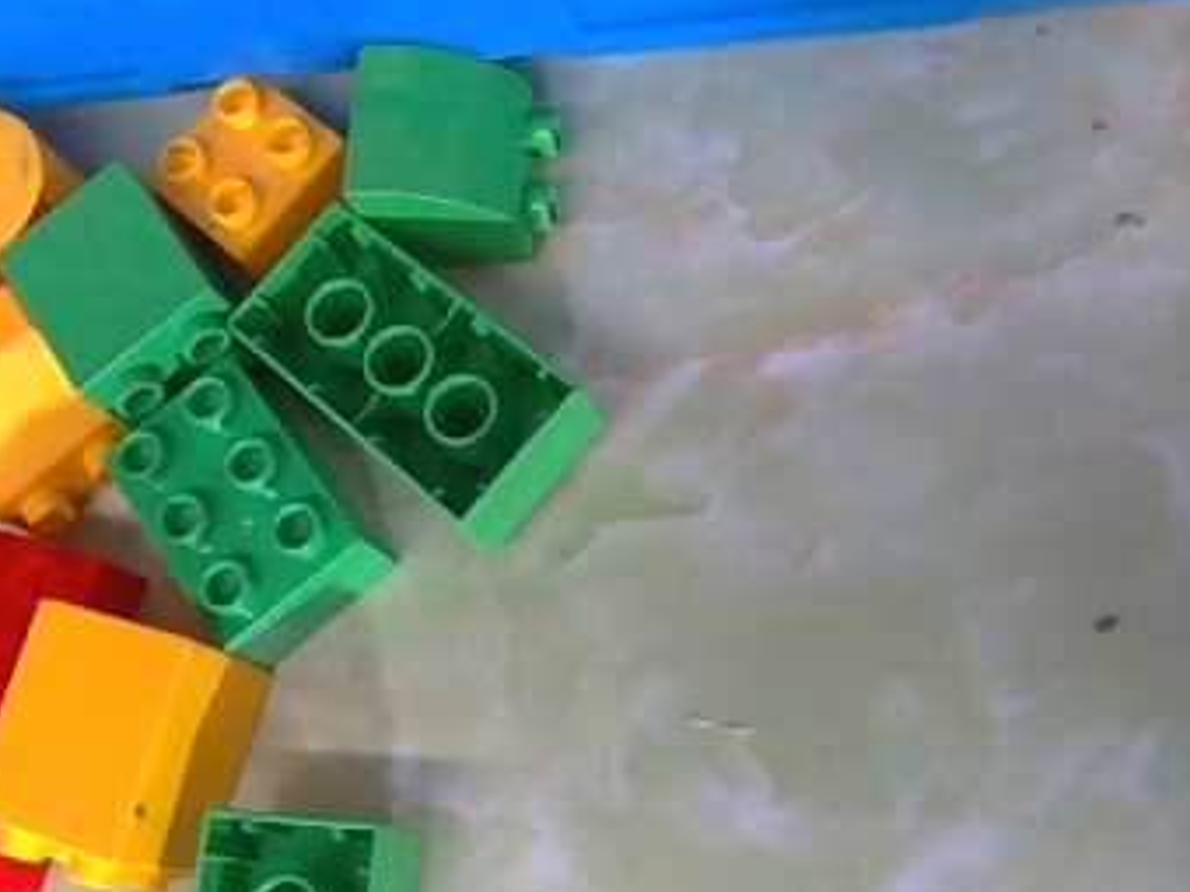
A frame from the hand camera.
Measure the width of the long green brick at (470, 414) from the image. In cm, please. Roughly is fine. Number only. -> 3
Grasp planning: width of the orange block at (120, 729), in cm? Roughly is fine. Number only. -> 4
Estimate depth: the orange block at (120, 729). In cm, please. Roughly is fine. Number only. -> 23
